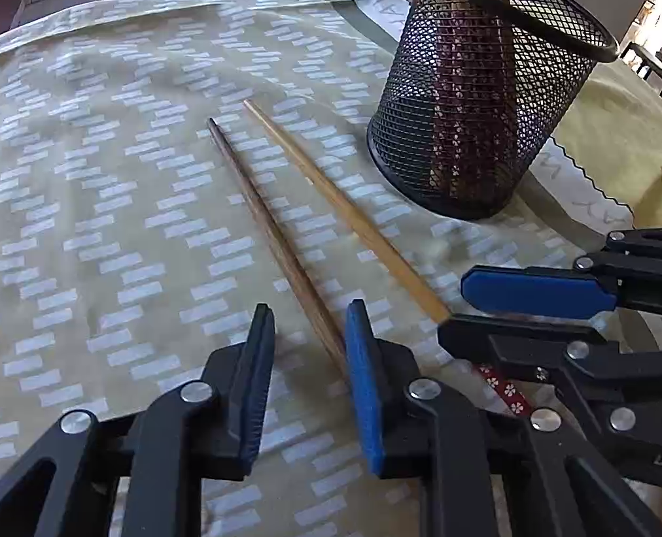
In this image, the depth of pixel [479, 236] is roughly 168 millimeters.
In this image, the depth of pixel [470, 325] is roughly 127 millimeters.
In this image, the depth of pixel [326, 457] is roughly 116 millimeters.
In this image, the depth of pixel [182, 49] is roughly 196 millimeters.
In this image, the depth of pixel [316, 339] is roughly 135 millimeters.
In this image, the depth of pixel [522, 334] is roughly 116 millimeters.
